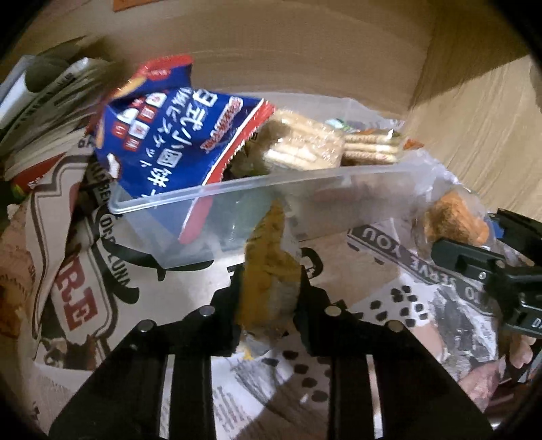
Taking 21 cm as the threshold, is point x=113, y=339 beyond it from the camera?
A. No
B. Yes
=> A. No
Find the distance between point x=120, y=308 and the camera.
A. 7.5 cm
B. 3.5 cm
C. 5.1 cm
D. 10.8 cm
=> D. 10.8 cm
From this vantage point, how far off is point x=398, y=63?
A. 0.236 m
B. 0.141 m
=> A. 0.236 m
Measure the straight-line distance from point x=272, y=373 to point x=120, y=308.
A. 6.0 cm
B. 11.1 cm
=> B. 11.1 cm
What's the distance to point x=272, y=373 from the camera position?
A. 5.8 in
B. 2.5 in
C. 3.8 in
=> C. 3.8 in
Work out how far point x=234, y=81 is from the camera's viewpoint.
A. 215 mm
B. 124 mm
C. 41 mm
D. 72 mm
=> A. 215 mm
